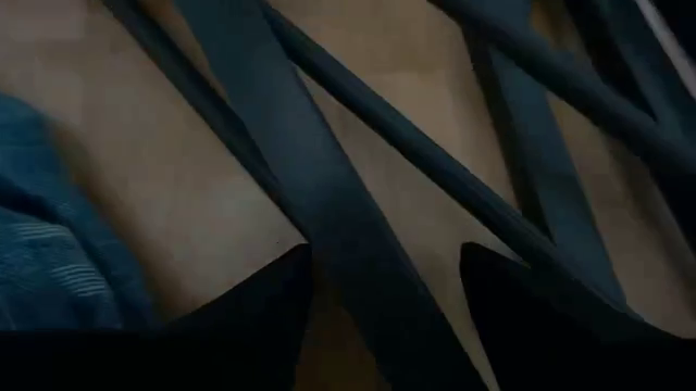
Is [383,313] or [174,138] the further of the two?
[174,138]

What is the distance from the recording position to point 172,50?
123 mm

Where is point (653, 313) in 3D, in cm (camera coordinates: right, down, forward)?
(10.4, 4.0, 12.0)

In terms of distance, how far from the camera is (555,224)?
0.379 ft

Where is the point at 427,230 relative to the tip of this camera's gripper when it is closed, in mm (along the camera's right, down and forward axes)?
(17, -7, 15)

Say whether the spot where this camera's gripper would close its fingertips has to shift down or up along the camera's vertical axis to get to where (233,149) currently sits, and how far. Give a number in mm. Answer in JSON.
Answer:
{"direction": "up", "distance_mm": 35}

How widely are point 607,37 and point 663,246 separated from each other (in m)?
0.079

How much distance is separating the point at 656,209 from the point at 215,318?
15.4cm

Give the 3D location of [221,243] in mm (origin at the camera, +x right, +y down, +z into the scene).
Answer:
(-42, 15, 116)

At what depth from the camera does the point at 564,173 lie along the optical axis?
12.2 cm

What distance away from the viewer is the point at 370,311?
0.092 metres

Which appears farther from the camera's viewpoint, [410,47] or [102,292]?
[410,47]

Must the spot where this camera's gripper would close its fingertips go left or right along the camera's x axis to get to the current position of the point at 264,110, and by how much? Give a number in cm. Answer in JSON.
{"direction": "left", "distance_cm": 3.3}

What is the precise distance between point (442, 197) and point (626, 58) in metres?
0.081

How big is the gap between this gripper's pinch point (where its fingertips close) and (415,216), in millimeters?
23

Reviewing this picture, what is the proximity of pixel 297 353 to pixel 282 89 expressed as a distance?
0.067m

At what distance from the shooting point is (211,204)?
0.388ft

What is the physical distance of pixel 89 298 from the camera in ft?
0.313

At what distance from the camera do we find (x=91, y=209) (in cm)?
10.9

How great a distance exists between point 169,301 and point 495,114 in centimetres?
13.0

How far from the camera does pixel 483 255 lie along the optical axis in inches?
3.68

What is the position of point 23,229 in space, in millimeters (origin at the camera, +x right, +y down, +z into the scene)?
(-84, 8, 90)

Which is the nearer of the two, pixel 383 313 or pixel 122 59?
pixel 383 313

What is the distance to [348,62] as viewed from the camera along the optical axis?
0.136 metres
